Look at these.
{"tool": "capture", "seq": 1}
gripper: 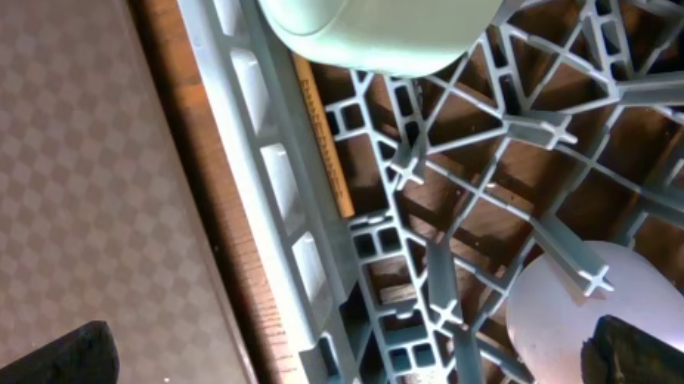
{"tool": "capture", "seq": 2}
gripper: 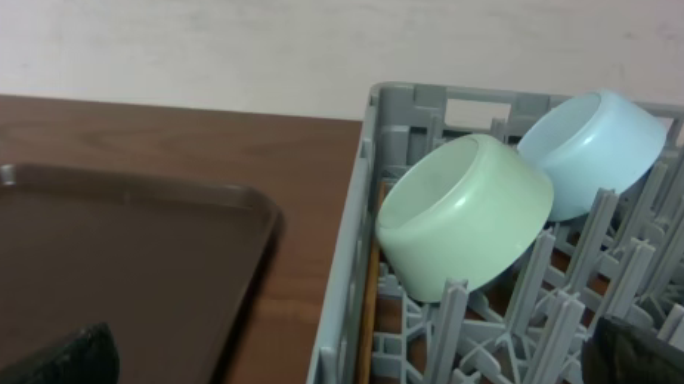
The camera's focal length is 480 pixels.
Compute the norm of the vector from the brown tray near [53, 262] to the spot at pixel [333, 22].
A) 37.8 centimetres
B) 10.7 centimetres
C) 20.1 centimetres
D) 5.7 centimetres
A) 37.8 centimetres

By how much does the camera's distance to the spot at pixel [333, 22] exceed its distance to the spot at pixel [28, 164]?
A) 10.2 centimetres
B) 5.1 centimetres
A) 10.2 centimetres

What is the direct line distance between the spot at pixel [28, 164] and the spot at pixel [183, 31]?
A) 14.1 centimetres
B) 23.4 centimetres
B) 23.4 centimetres

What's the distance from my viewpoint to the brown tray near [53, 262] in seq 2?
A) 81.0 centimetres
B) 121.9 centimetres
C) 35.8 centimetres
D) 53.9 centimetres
C) 35.8 centimetres

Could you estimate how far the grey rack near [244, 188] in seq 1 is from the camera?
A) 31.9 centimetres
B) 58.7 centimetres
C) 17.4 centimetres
C) 17.4 centimetres

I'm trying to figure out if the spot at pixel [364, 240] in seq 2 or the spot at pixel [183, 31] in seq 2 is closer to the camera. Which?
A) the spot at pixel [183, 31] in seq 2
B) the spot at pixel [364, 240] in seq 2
B) the spot at pixel [364, 240] in seq 2

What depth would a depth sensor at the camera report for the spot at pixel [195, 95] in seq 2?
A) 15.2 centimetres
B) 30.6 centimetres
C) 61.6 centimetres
C) 61.6 centimetres

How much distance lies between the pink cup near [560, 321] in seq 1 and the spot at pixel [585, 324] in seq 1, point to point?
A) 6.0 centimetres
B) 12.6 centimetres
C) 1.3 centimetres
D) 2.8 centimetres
C) 1.3 centimetres

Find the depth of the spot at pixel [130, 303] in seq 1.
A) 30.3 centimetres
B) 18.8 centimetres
A) 30.3 centimetres

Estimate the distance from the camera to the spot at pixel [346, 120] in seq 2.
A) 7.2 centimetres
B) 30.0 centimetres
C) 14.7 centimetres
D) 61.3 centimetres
D) 61.3 centimetres

